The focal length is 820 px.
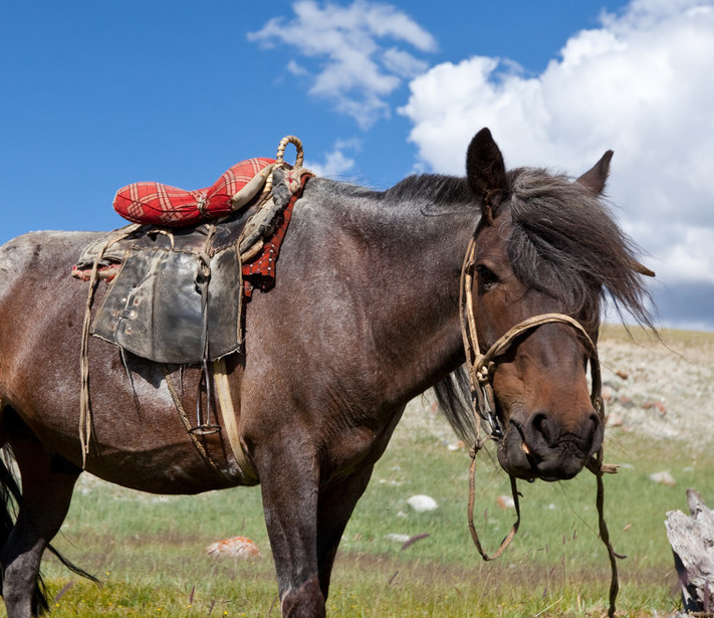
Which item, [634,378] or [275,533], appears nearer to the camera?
[275,533]

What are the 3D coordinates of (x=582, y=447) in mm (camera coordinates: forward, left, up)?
(3391, -935, -573)

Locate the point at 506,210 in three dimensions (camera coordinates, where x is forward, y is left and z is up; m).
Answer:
(3.86, -0.71, 0.46)

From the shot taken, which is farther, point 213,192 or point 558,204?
point 213,192

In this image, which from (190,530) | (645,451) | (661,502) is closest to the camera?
(190,530)

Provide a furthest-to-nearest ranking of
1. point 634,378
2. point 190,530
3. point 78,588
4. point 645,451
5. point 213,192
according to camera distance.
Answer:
point 634,378 > point 645,451 > point 190,530 > point 78,588 > point 213,192

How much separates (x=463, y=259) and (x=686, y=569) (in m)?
3.56

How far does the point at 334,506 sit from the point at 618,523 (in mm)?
11739

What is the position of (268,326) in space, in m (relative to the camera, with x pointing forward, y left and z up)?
(4.26, 0.45, -0.09)

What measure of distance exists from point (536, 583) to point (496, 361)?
635 cm

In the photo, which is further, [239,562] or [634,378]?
[634,378]

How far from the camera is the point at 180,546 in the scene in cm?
1218

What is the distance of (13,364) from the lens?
16.8ft

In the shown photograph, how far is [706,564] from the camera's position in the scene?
5997 mm

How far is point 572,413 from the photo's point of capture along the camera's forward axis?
3405mm

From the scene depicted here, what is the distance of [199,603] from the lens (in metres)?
7.93

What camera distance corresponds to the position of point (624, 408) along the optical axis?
2832 centimetres

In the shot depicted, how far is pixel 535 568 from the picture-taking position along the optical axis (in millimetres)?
10641

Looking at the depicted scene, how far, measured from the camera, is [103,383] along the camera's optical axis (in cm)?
469

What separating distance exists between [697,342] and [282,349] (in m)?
40.9

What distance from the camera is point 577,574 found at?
34.3ft

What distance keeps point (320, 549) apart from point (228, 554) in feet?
23.8

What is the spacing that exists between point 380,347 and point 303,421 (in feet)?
1.73
